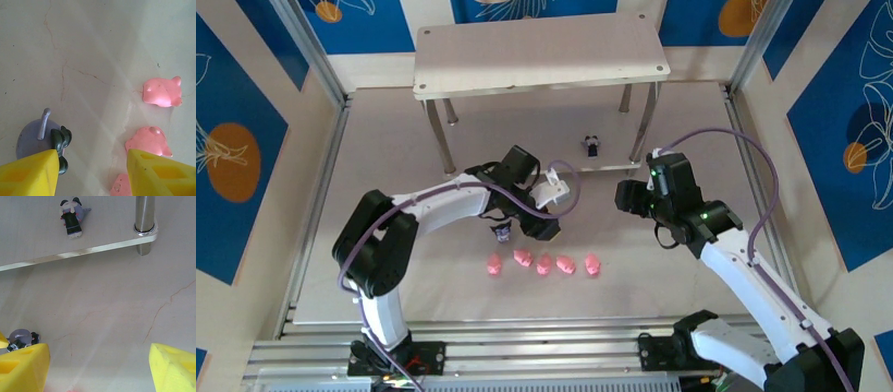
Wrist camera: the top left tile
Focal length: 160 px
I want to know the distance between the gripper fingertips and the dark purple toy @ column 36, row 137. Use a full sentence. Distance from the claw tips to the dark purple toy @ column 36, row 137 is estimated at 3.6 cm.
